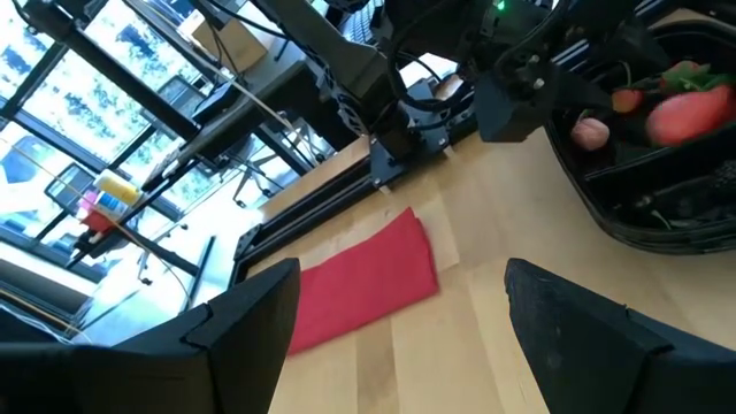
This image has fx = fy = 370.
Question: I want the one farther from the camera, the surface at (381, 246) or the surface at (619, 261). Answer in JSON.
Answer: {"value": "surface at (381, 246)"}

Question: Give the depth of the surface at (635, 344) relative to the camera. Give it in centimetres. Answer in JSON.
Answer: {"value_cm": 6.0}

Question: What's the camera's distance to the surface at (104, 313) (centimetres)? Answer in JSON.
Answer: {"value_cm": 381.4}

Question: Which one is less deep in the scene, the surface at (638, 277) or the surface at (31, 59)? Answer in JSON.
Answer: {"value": "surface at (638, 277)"}

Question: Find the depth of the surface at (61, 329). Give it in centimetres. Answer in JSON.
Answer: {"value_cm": 364.5}

